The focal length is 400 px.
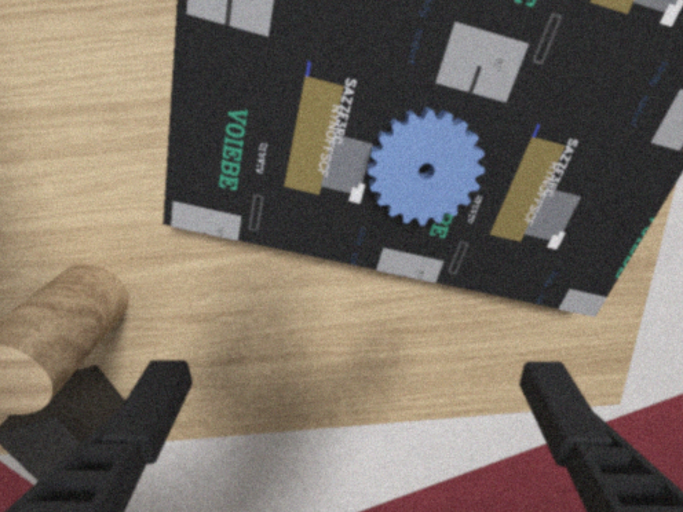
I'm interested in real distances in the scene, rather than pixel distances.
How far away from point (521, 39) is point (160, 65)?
0.530 ft

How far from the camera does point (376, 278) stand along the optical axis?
23.7 centimetres

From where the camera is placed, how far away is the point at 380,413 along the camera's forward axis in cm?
28.7

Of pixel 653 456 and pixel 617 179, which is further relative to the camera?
pixel 653 456

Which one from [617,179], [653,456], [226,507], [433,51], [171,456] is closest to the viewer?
[433,51]

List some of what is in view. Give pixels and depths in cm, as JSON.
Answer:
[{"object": "gear", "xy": [416, 150], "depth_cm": 17.5}, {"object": "block", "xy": [59, 421], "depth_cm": 23.2}, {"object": "cylinder", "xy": [41, 342], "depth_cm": 18.3}, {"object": "book", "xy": [466, 35], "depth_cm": 16.2}]

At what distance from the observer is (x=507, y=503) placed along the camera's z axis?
68.64 inches

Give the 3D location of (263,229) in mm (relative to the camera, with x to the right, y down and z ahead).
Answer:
(-39, -14, 203)

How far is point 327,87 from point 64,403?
22.9 cm

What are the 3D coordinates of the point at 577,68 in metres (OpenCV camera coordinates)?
(0.102, -0.082, 0.168)

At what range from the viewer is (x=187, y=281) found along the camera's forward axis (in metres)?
0.239

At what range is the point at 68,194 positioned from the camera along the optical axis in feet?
0.704

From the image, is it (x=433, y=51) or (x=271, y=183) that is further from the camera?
(x=271, y=183)

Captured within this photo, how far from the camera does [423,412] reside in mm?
287

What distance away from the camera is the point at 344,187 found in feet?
0.633

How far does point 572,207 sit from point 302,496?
29.2 cm

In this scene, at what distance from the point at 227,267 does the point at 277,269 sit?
2.9cm

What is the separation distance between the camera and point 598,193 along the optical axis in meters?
0.193
